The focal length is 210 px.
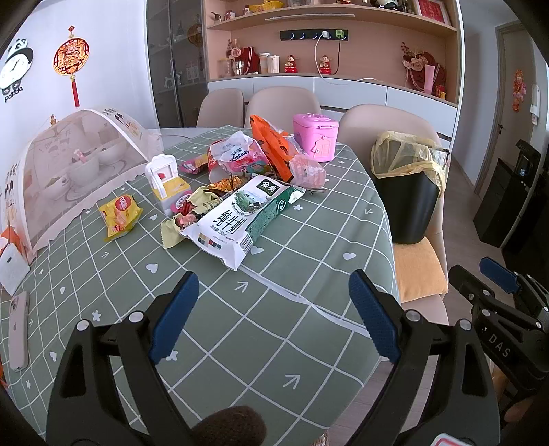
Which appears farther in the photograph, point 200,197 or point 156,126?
point 156,126

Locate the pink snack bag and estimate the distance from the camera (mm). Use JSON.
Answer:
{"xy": [237, 158], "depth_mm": 285}

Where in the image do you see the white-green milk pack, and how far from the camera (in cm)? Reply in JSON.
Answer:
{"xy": [240, 216], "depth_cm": 25.1}

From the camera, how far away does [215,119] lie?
119.8 centimetres

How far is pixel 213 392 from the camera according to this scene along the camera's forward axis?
0.397 feet

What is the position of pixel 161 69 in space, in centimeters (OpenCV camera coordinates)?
(-104.9, -141.4, 140.6)

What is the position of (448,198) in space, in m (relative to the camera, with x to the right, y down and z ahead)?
(1.857, -0.219, 1.632)

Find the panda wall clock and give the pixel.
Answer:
[15,69]

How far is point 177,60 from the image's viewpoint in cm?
129.6

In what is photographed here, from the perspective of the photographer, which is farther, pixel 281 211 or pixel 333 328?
pixel 281 211

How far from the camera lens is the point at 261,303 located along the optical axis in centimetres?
19.0

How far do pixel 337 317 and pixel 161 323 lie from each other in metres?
0.158

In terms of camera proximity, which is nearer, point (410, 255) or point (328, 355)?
point (328, 355)

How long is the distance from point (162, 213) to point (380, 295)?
319mm

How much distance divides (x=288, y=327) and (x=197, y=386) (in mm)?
98

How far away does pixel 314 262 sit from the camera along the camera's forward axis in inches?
8.94

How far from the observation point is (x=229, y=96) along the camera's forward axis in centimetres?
111.9

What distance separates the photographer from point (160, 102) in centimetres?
165.9

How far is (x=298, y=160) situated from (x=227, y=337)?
23.4 cm

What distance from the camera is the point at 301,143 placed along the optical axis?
40.5cm
